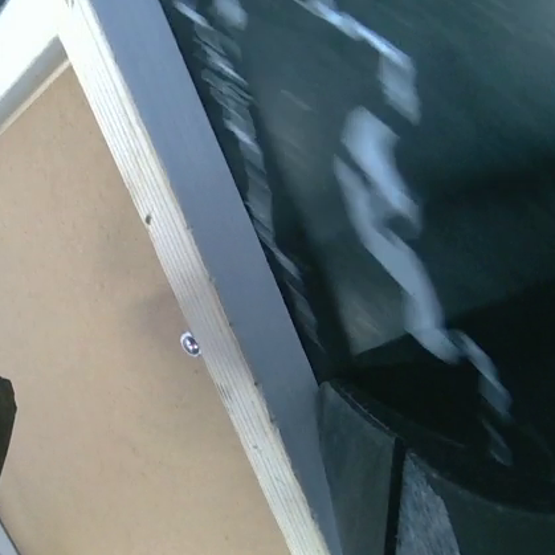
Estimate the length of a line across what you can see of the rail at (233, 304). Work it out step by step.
Actual size ~ 2.3 cm
Edge pixels: (188, 324), (274, 286)
Size in pixels = sqrt((274 - 188)**2 + (324 - 286)**2) = 94 px
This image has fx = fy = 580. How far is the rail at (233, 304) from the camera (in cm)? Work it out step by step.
Depth = focal length * actual size / size in pixels = 580 * 2.3 / 94 = 14.2 cm
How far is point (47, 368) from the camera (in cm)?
24.9
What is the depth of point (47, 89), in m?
0.164
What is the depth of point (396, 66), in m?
0.104
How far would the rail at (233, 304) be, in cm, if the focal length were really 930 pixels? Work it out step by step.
Depth = focal length * actual size / size in pixels = 930 * 2.3 / 94 = 22.8 cm
